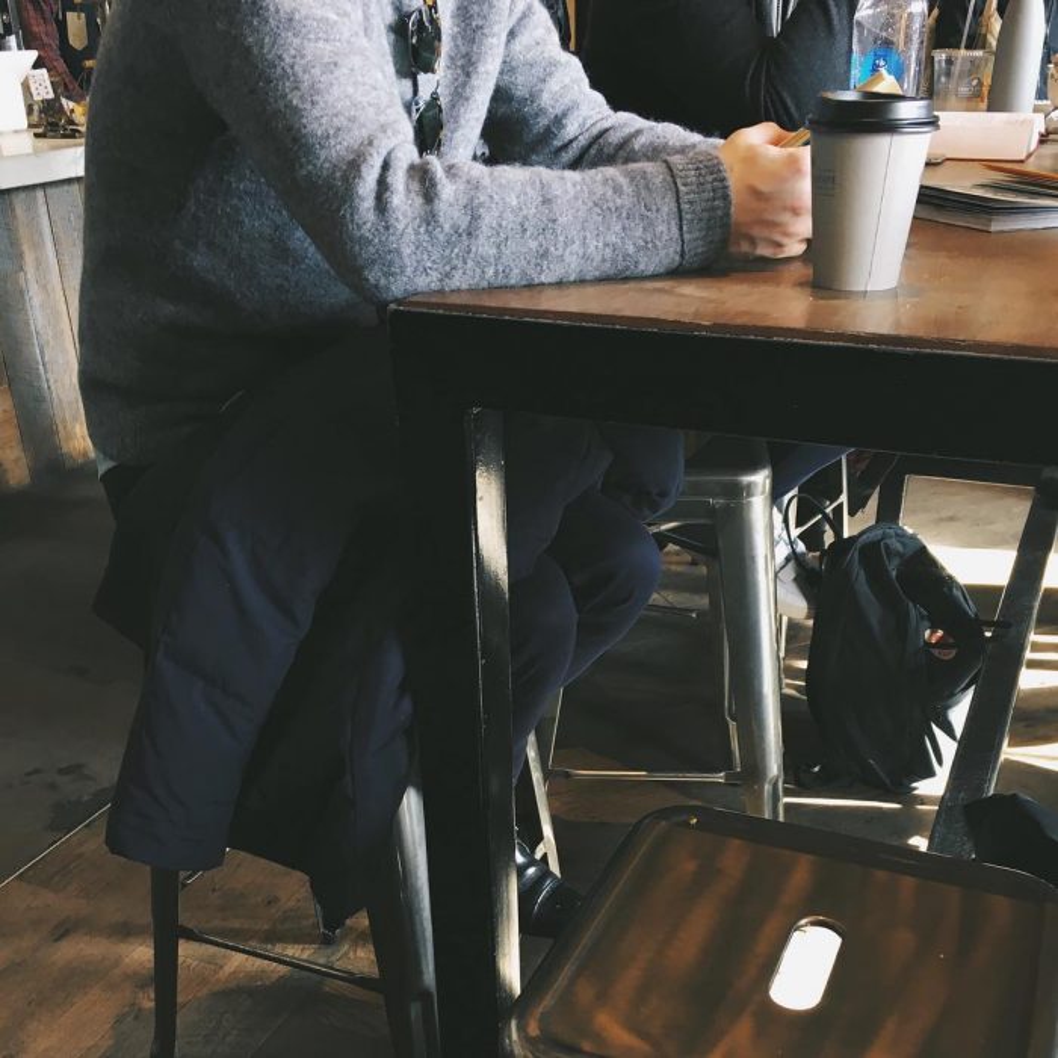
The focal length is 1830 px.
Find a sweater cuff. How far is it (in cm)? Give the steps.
Position in the image: (702, 206)
Edges: (699, 151), (705, 265)
Size in the image = sqrt((705 - 699)**2 + (265 - 151)**2) = 114 px
True size ~ 9.3 cm
Distance = focal length * true size / size in the image = 1830 * 9.3 / 114 = 149.3 cm
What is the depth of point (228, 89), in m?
1.496
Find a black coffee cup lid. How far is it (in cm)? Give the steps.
Position in the image: (872, 112)
Edges: (812, 111), (936, 115)
Size in the image = sqrt((936 - 812)**2 + (115 - 111)**2) = 124 px
True size ~ 9.0 cm
Distance = focal length * true size / size in the image = 1830 * 9.0 / 124 = 132.8 cm
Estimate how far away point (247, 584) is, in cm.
153.8
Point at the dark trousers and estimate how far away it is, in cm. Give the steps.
Position in the image: (547, 535)
Edges: (108, 472), (656, 567)
Size in the image = sqrt((656 - 108)**2 + (567 - 472)**2) = 556 px
True size ~ 52.7 cm
Distance = focal length * true size / size in the image = 1830 * 52.7 / 556 = 173.5 cm
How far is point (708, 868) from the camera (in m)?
1.583
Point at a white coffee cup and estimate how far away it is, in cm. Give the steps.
Position in the image: (865, 185)
Edges: (850, 289), (878, 92)
Size in the image = sqrt((878 - 850)**2 + (289 - 92)**2) = 199 px
True size ~ 14.7 cm
Distance = focal length * true size / size in the image = 1830 * 14.7 / 199 = 135.2 cm
